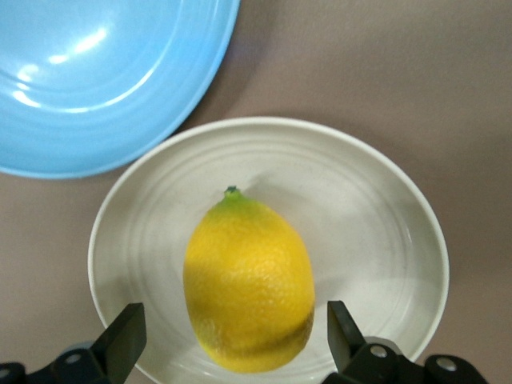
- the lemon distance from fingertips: 35 mm.
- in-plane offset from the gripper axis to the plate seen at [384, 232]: 81 mm right; 37 mm up.
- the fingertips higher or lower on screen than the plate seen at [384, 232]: Lower.
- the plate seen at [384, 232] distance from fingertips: 89 mm.
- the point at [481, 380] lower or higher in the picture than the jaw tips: Lower.
